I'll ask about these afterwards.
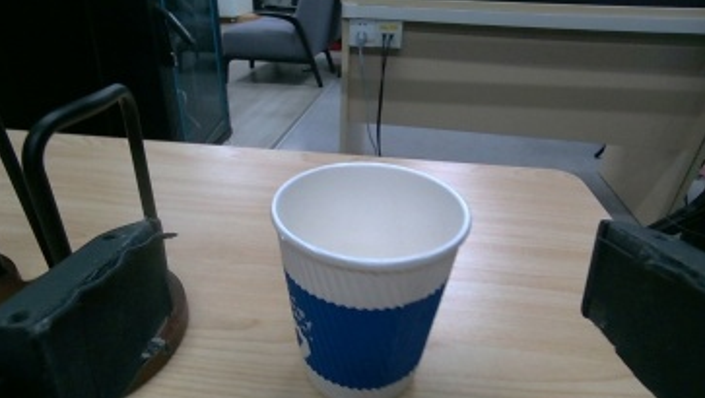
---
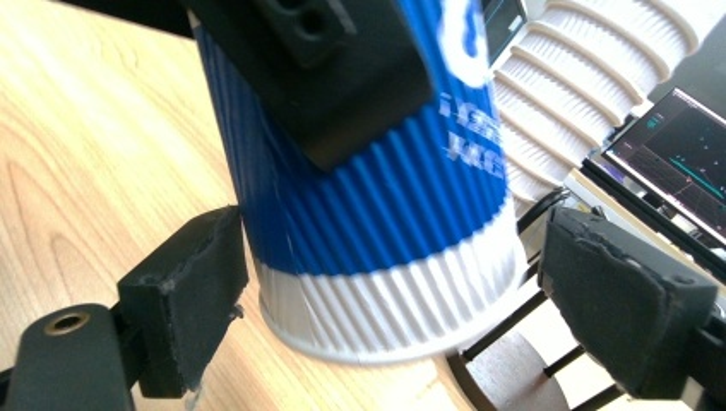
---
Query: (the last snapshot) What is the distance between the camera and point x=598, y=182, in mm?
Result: It's about 1045 millimetres away.
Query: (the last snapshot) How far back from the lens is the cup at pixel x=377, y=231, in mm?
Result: I'd estimate 63 millimetres.
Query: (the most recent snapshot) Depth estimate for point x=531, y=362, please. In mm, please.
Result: Estimated at 286 millimetres.
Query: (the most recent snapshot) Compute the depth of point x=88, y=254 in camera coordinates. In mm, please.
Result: I'd say 163 millimetres.
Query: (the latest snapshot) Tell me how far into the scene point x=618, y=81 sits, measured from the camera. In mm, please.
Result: About 188 millimetres.
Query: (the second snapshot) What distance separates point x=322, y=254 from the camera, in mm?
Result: Approximately 65 millimetres.
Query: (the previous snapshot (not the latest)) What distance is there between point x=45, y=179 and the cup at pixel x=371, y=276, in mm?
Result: I get 117 millimetres.
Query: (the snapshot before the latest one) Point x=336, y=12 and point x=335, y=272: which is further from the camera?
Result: My answer is point x=336, y=12.
